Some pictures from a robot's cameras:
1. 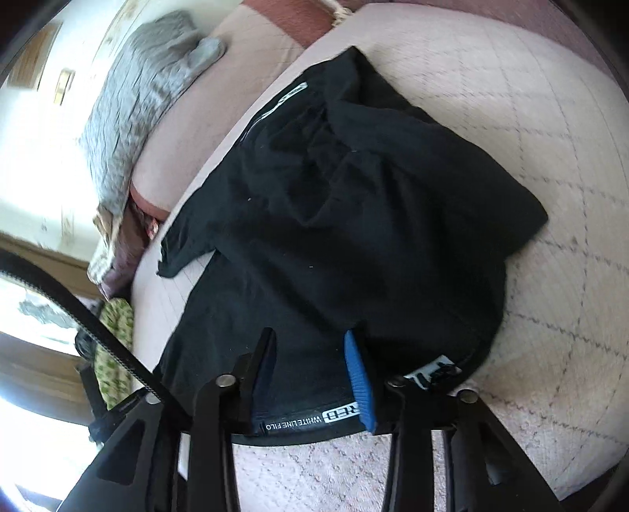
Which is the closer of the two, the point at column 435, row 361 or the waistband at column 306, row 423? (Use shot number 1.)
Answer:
The point at column 435, row 361 is closer.
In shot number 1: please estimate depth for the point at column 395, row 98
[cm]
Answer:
14.4 centimeters or so.
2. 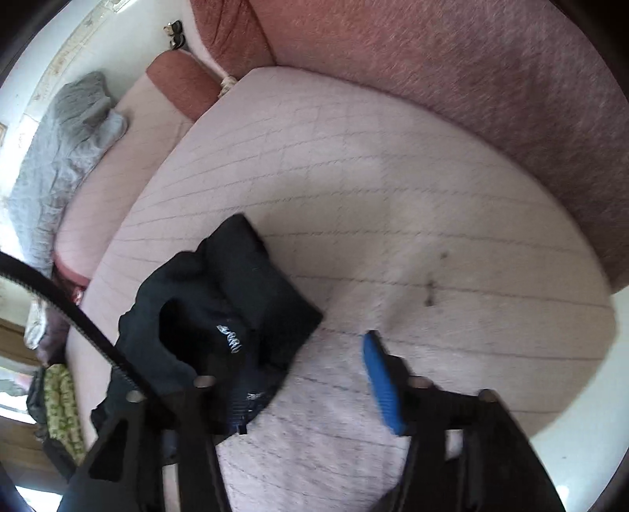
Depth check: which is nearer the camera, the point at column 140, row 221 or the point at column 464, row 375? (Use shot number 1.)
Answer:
The point at column 464, row 375, I think.
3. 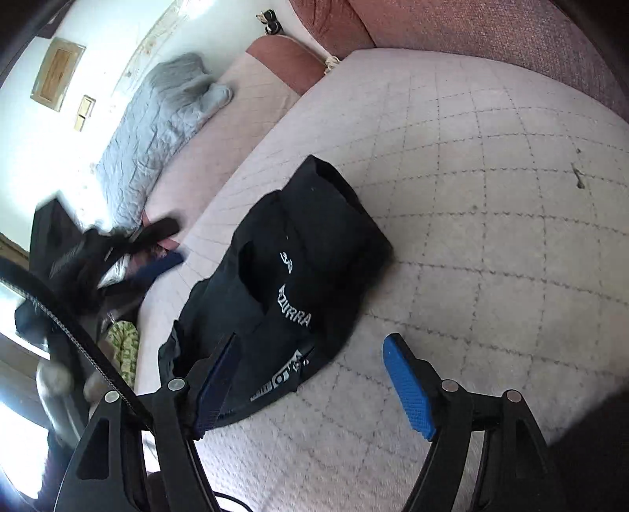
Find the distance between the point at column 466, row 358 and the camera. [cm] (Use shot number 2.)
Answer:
I'd say 11.9 centimeters.
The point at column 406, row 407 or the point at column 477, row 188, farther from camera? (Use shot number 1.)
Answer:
The point at column 477, row 188 is further.
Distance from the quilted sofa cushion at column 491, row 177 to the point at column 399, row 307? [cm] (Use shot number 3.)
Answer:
Just about 11.1 centimeters.
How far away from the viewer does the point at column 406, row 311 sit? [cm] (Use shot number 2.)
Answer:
Somewhere near 14.5 centimeters.
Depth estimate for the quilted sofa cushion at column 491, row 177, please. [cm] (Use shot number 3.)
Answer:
12.3 centimeters or so.
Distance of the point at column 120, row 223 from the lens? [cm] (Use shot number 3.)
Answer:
Its depth is about 70.0 centimeters.
